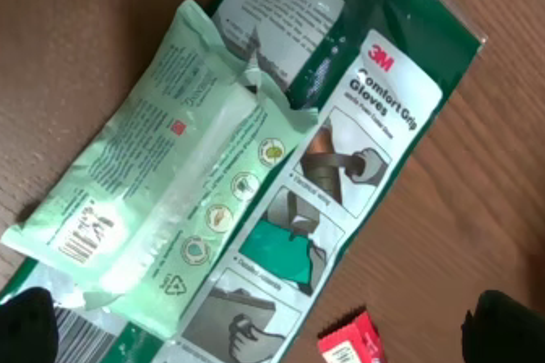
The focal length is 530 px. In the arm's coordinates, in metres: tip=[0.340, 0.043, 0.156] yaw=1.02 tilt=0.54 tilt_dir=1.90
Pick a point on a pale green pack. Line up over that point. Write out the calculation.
Pale green pack: at (130, 227)
Where the gripper would land: (141, 199)
Error right in the image ~ -0.004 m
Error up in the image ~ -0.012 m
Image right, in the arm's axes = (cos(yaw), sin(yaw)) = (cos(1.02), sin(1.02)) = (0.523, 0.852)
Image up, in the arm's axes = (-sin(yaw), cos(yaw)) = (-0.852, 0.523)
Move = error right * image right + error up * image up = -0.004 * (0.523, 0.852) + (-0.012) * (-0.852, 0.523) = (0.008, -0.010) m
Goal = tip + move = (0.340, 0.043) + (0.008, -0.010) = (0.348, 0.033) m
Distance to move = sqrt(0.008**2 + (-0.010)**2) = 0.013 m
Lined up before moving (within 0.02 m)? 0.013 < 0.02, so yes
